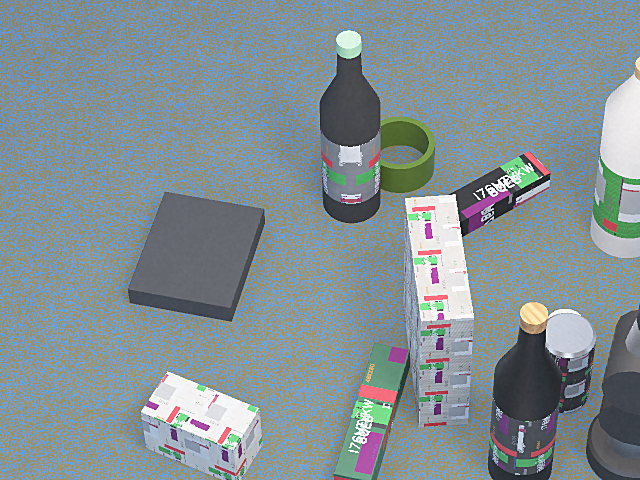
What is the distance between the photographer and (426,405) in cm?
245.4

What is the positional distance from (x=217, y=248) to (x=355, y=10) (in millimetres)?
489

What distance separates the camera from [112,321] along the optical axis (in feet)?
8.540

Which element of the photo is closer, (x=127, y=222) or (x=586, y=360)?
(x=586, y=360)

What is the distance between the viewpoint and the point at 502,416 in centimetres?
232.8

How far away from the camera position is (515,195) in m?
2.682

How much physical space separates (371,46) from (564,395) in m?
0.663

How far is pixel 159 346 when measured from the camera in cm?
257.7

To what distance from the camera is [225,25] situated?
2.927m

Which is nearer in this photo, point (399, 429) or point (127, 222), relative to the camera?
point (399, 429)

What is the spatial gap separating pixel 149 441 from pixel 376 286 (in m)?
0.367

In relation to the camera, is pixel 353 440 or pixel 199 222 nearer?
pixel 353 440

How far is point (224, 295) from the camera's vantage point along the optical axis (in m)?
2.587

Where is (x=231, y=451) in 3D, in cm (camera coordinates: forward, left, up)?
(238.9, 10.2, -24.4)

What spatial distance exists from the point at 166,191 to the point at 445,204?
0.466m

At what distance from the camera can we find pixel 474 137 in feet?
9.130

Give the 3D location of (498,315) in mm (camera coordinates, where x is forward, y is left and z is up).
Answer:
(2594, -224, -95)
